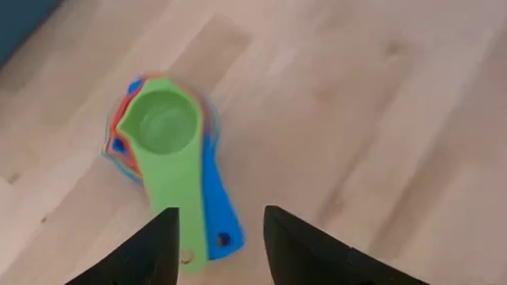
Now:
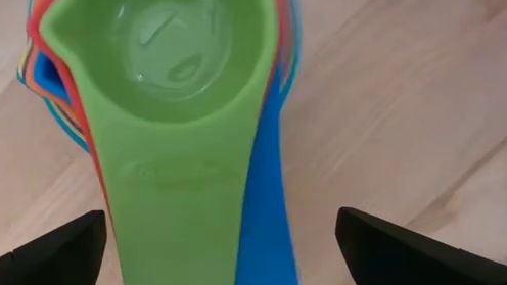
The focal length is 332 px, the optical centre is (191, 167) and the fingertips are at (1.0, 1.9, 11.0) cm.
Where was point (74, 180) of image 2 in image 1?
[120, 218]
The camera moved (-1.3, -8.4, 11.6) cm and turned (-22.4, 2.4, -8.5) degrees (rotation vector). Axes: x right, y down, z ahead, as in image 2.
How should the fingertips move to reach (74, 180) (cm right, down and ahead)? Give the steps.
In image 1: (120, 218)
Lens distortion: small
Corrected for the turn = (120, 218) rotated by (22.4, -2.4, 8.5) degrees = (106, 74)
Disparity in y = 74 - 180 = -106 px
Pixels from centre = 74 - 167 = -93 px
Depth = (focal length · move down - pixels from centre · move ahead) / disparity = (332 · (-8.4) - (-93) · 11.6) / (-106) = (-2788.8 - (-1078.8)) / (-106) = -1710 / (-106) = 16.1 cm
Right of the camera = (x - centre x) · depth / focal length = (74 - 191) · 16.1 / 332 = -5.7 cm
Down from the camera = (y - centre y) · depth / focal length = (180 - 167) · 16.1 / 332 = 0.6 cm
Offset = (right, down, depth) - fingertips = (-5.7, 0.6, 16.1) - (1.0, 1.9, 11.0) = (-6.7, -1.3, 5.1) cm
If I closed now, would that point be between the fingertips? no
